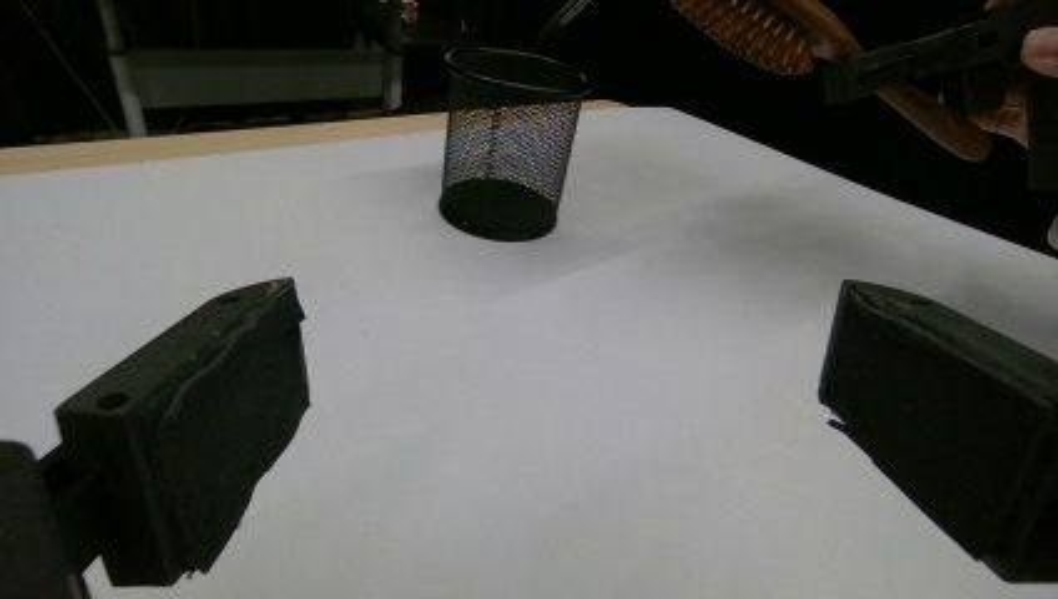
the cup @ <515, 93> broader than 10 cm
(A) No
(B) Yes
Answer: (A) No
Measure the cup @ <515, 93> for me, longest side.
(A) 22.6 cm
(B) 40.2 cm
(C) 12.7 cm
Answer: (C) 12.7 cm
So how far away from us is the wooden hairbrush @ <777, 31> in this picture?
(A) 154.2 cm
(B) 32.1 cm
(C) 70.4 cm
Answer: (B) 32.1 cm
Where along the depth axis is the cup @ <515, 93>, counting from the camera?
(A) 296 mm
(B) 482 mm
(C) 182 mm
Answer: (A) 296 mm
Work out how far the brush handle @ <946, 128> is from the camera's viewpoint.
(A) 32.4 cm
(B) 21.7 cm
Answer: (A) 32.4 cm
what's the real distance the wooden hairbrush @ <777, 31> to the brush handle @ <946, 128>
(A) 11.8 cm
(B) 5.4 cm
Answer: (A) 11.8 cm
